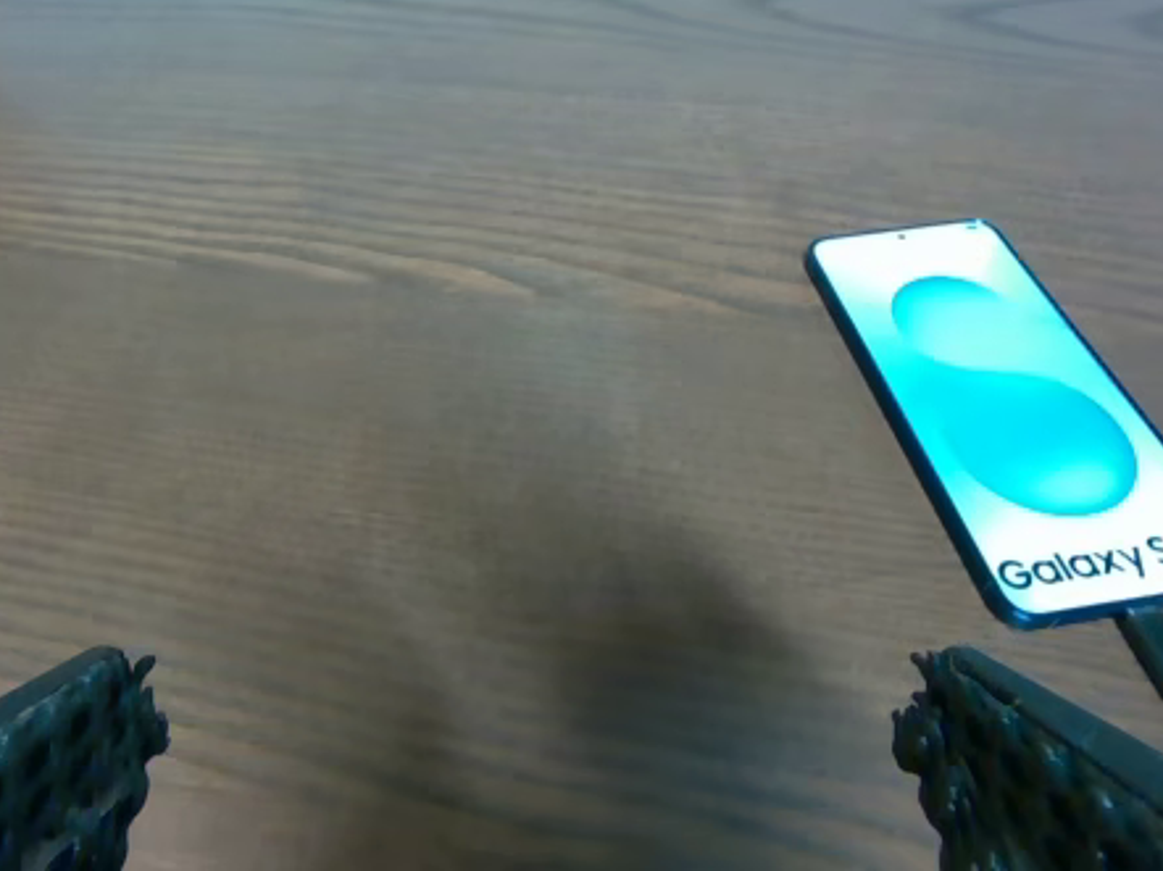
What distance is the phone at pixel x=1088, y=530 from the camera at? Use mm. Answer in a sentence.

The phone at pixel x=1088, y=530 lies at roughly 238 mm from the camera.

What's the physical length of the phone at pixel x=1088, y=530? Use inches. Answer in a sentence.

The object referred to as the phone at pixel x=1088, y=530 is roughly 6.2 in long.

